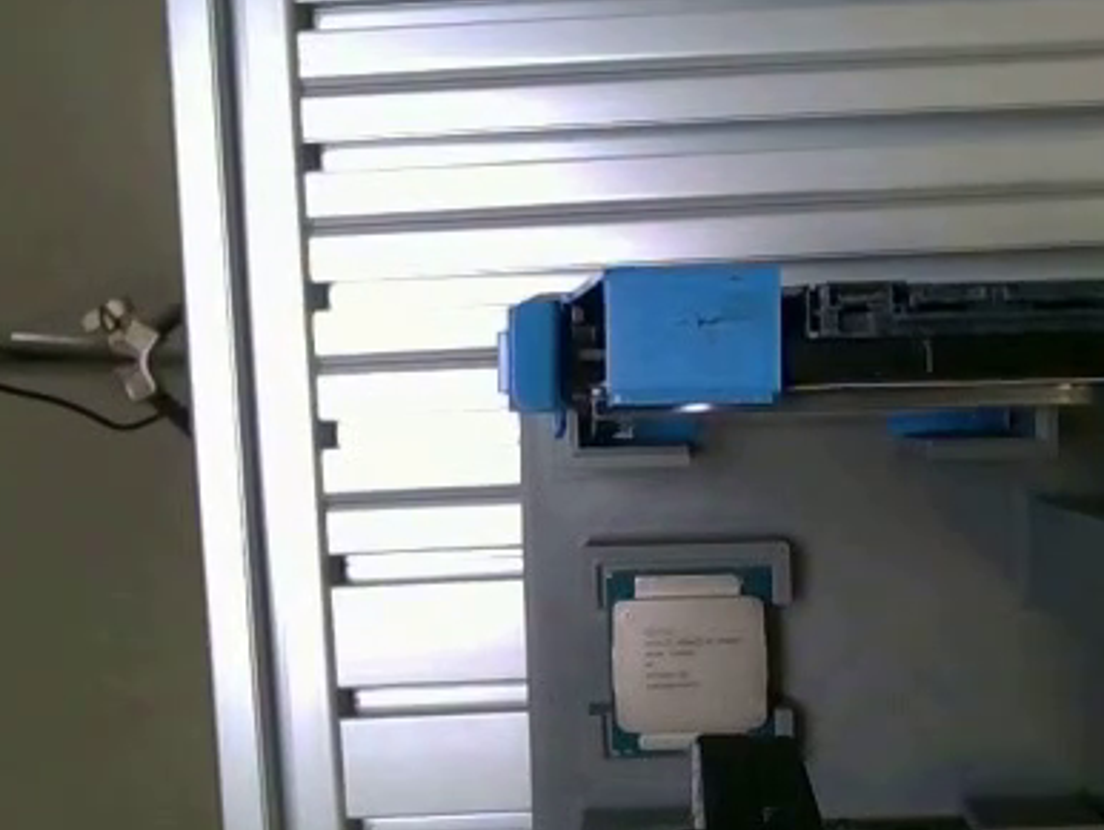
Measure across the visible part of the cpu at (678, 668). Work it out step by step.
Real span: about 4.2 cm
Endpoints: (613, 668), (767, 668)
Span in pixels = 767 - 613 = 154 px
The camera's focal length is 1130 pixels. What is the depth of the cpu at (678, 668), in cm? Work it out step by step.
Depth = focal length * real span / span in pixels = 1130 * 4.2 / 154 = 30.8 cm
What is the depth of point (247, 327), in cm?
32.9
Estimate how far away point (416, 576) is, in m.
0.33
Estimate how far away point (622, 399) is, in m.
0.16
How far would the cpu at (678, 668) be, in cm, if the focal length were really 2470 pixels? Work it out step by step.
Depth = focal length * real span / span in pixels = 2470 * 4.2 / 154 = 67.4 cm
